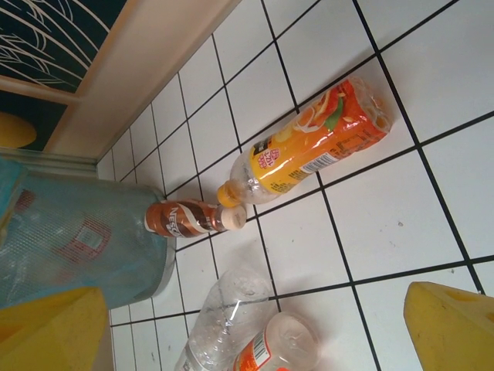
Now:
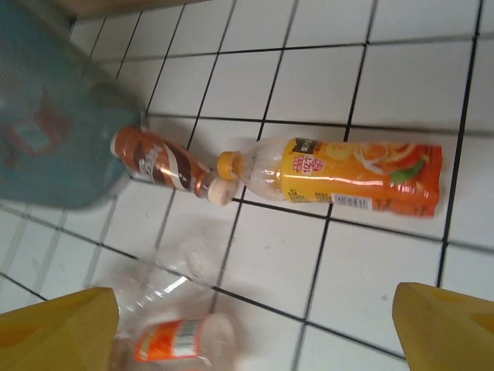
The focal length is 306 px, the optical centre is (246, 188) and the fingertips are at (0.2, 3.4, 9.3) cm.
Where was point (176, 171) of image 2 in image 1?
[194, 220]
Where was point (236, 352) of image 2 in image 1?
[315, 342]
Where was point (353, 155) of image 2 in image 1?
[293, 130]
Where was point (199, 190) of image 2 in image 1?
[216, 225]
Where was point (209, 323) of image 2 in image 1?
[272, 325]
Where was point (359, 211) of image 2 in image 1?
[337, 165]
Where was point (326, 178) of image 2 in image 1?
[289, 159]
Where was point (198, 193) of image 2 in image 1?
[217, 228]
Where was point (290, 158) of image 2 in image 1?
[255, 162]
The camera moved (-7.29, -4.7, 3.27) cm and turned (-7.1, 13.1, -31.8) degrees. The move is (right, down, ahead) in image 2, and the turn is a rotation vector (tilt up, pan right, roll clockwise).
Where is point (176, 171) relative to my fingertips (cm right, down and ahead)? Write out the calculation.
In image 1: (194, 220)
Lens distortion: small
With the camera's turn undone = (194, 220) rotated by (7.1, -13.1, 31.8) degrees = (122, 130)
Parallax in x = 122 − 176 = -54 px
Pixels from centre = 122 − 246 = -124 px
Depth = (focal length × move right − pixels from centre × move ahead) ÷ parallax = (306 × (-7.29) − (-124) × 3.27) ÷ (-54) = (-2230.74 − (-405.48)) ÷ (-54) = -1825.26 ÷ (-54) = 33.8 cm
Right of the camera = (x − centre x) × depth ÷ focal length = (176 − 246) × 33.8 ÷ 306 = -7.7 cm
Down from the camera = (y − centre y) × depth ÷ focal length = (171 − 188) × 33.8 ÷ 306 = -1.9 cm
Offset = (right, down, depth) − fingertips = (-7.7, -1.9, 33.8) − (0.2, 3.4, 9.3) = (-7.9, -5.3, 24.5) cm
Between the fingers? no
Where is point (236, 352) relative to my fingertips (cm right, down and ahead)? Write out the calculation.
In image 1: (315, 342)
Lens distortion: small
With the camera's turn undone = (315, 342) rotated by (7.1, -13.1, 31.8) degrees = (169, 293)
Parallax in x = 169 − 236 = -67 px
Pixels from centre = 169 − 246 = -77 px
Depth = (focal length × move right − pixels from centre × move ahead) ÷ parallax = (306 × (-7.29) − (-77) × 3.27) ÷ (-67) = (-2230.74 − (-251.79)) ÷ (-67) = -1978.95 ÷ (-67) = 29.5 cm
Right of the camera = (x − centre x) × depth ÷ focal length = (236 − 246) × 29.5 ÷ 306 = -1.0 cm
Down from the camera = (y − centre y) × depth ÷ focal length = (352 − 188) × 29.5 ÷ 306 = 15.8 cm
Offset = (right, down, depth) − fingertips = (-1.0, 15.8, 29.5) − (0.2, 3.4, 9.3) = (-1.2, 12.4, 20.2) cm
Between the fingers? no
